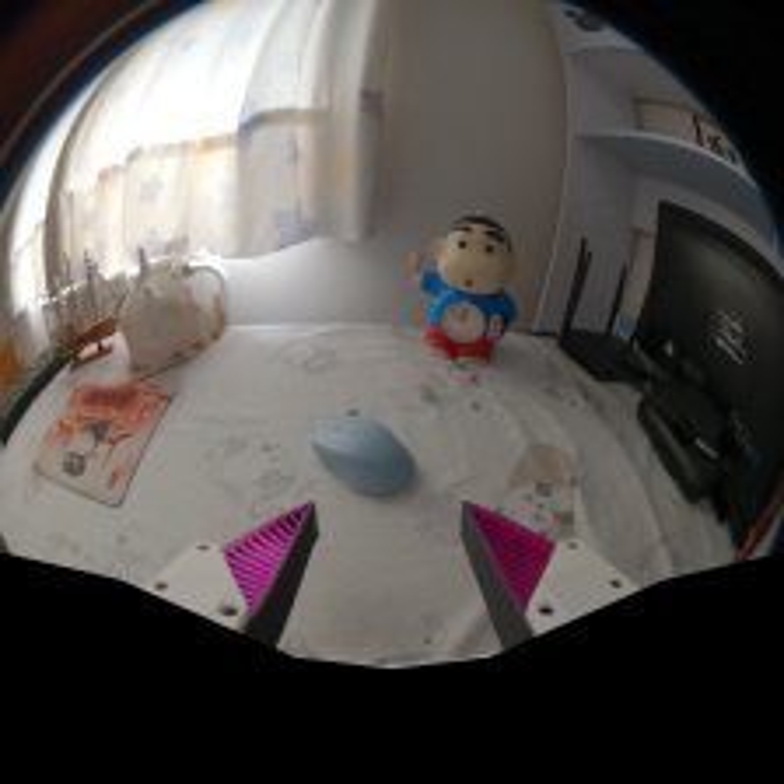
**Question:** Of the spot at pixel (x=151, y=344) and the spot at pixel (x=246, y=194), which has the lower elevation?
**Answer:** It's the spot at pixel (x=151, y=344).

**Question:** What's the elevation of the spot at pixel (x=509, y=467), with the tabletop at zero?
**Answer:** It's 0.000 metres up.

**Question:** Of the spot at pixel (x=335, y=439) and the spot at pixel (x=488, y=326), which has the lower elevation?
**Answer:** The spot at pixel (x=335, y=439) is lower.

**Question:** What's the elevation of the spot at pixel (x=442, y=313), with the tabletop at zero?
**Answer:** Its height is 0.069 metres.

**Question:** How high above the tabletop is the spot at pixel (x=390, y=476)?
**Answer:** It's 0.019 metres up.

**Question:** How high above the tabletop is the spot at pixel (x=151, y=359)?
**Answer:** It's 0.028 metres up.

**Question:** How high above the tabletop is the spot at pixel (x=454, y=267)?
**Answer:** Its height is 0.142 metres.

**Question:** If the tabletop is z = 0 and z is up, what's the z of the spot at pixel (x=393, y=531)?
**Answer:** Its height is 0.000 metres.

